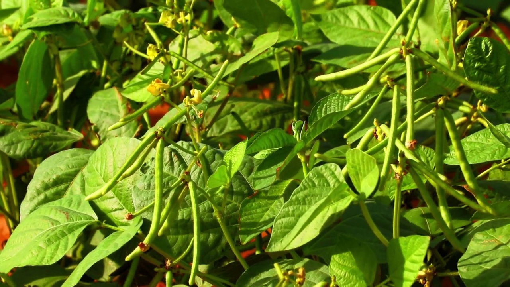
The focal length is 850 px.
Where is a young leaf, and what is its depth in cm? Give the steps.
Location: (310, 208)
Edges: (272, 251), (340, 170)
Apparent span = sqrt((340 - 272)^2 + (251 - 170)^2) = 106 px
Actual span ≈ 6.9 cm
Depth = focal length * actual span / apparent span = 850 * 6.9 / 106 = 55.3 cm
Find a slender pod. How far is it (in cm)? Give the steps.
Location: (441, 164)
Edges: (439, 107), (450, 228)
Apparent span = sqrt((450 - 439)^2 + (228 - 107)^2) = 121 px
Actual span ≈ 8.8 cm
Depth = focal length * actual span / apparent span = 850 * 8.8 / 121 = 61.8 cm
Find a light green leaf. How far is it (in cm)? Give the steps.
Location: (272, 279)
Edges: (240, 276), (327, 270)
Apparent span = sqrt((327 - 240)^2 + (276 - 270)^2) = 87 px
Actual span ≈ 6.3 cm
Depth = focal length * actual span / apparent span = 850 * 6.3 / 87 = 61.6 cm
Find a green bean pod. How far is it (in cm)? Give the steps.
Location: (195, 232)
Edges: (194, 182), (194, 283)
Apparent span = 283 - 182 = 101 px
Actual span ≈ 7.1 cm
Depth = focal length * actual span / apparent span = 850 * 7.1 / 101 = 59.8 cm
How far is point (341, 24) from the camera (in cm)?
84.9
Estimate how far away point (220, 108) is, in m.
0.837
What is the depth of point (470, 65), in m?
0.629
